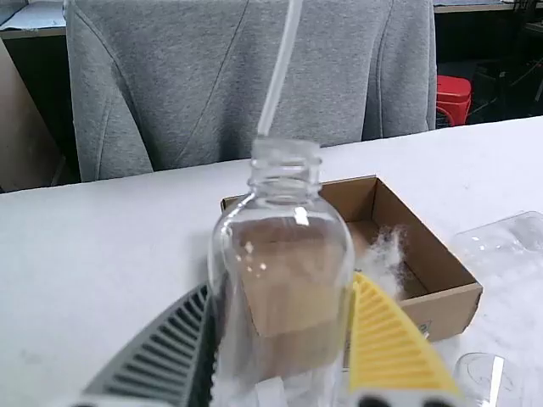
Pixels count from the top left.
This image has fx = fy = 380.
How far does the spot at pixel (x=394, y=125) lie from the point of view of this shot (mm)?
578 mm
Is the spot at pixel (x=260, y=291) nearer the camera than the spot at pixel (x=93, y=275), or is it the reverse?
the spot at pixel (x=260, y=291)
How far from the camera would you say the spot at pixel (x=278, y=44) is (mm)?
466 mm
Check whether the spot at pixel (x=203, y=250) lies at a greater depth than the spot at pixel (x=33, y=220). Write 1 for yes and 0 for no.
0
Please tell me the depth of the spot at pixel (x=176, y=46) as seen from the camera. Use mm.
449 mm
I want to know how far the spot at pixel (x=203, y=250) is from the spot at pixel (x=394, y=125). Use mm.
362 mm
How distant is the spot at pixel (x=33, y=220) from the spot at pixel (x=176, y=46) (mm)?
259 mm
